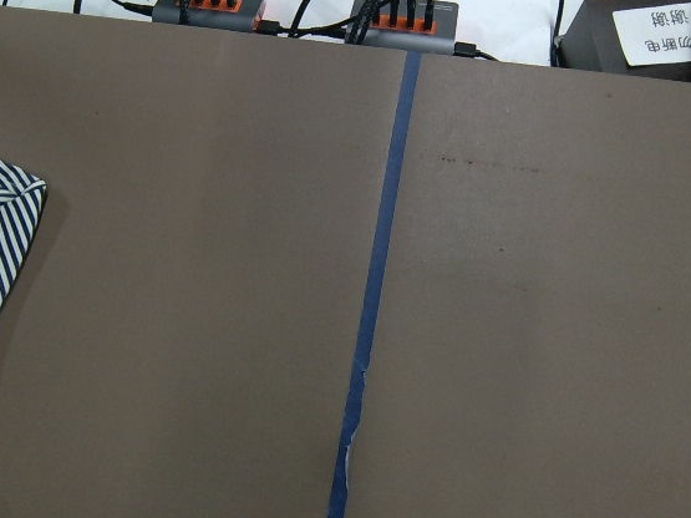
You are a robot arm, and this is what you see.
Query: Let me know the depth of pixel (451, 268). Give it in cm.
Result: 36.9
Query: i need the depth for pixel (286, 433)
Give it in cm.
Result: 34.8
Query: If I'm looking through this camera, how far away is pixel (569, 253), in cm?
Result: 36.9
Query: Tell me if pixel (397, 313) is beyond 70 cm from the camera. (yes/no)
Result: no
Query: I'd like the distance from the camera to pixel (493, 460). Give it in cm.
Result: 34.1
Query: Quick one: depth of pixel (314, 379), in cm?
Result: 35.5
